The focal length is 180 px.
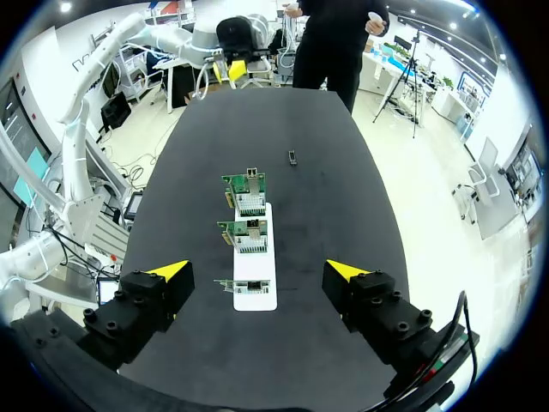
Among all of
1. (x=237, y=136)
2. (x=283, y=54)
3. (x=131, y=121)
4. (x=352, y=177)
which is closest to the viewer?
(x=352, y=177)

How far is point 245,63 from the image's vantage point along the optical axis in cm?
24.7

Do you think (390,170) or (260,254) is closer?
(260,254)

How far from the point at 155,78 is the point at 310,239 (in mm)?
3091

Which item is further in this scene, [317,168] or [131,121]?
[131,121]

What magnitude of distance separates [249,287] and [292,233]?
0.146 metres

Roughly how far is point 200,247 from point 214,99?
633mm

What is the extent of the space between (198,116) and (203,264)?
0.548 metres

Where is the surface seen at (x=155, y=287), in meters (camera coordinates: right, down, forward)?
(-0.043, 0.035, 0.057)

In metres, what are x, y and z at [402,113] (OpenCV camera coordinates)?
(2.249, -1.403, 2.040)

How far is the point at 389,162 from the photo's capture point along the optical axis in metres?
1.502

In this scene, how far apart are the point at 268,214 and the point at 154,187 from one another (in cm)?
33.2

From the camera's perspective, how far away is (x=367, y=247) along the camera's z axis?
0.339 metres

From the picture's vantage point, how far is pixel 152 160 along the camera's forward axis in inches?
62.75

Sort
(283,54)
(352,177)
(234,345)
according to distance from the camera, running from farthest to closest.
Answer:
(283,54) → (352,177) → (234,345)

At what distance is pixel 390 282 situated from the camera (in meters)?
0.063

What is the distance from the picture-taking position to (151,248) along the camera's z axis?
357 millimetres

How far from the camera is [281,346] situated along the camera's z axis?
0.825 feet

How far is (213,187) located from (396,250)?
47.2 centimetres

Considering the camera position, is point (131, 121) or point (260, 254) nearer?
point (260, 254)

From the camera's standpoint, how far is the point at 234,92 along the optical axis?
0.701 meters

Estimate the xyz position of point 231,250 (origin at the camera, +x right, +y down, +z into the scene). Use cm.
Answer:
(-6.6, 10.2, 35.6)

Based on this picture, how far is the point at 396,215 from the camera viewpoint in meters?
1.205
